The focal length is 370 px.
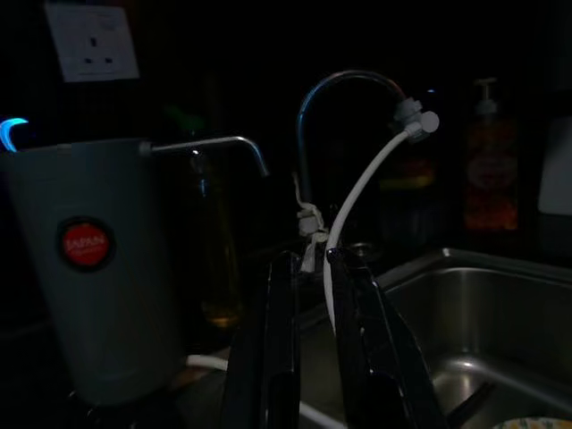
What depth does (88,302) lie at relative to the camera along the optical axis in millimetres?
314

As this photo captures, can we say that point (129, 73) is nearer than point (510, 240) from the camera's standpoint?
Yes

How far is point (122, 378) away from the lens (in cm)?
33.5

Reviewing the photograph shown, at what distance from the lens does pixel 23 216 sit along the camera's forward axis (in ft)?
0.99

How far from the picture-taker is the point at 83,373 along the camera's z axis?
33.3cm

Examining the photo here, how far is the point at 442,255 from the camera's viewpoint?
0.66 metres

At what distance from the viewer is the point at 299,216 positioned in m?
0.54

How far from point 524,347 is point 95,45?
0.73 meters

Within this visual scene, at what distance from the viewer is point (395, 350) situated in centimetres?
6.9

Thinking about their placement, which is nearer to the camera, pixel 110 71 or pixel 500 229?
pixel 110 71

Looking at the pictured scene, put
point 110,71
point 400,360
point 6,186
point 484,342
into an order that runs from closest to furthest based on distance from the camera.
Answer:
1. point 400,360
2. point 6,186
3. point 110,71
4. point 484,342

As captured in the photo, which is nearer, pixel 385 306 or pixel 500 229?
pixel 385 306

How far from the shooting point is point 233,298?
47.2cm

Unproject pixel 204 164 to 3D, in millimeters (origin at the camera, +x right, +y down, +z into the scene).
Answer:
(-101, -58, 433)

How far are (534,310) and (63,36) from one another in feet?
2.36

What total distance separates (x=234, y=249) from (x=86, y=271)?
7.41 inches

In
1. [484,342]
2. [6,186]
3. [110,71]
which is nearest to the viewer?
[6,186]

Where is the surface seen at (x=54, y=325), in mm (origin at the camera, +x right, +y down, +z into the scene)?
(-219, 105, 336)

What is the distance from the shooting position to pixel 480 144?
65.0 cm

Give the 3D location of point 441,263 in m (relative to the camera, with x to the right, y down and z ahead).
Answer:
(0.267, 0.088, 0.633)

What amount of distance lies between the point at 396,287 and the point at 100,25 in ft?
1.73

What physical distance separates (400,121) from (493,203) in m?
0.28

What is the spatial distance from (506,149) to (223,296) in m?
0.55
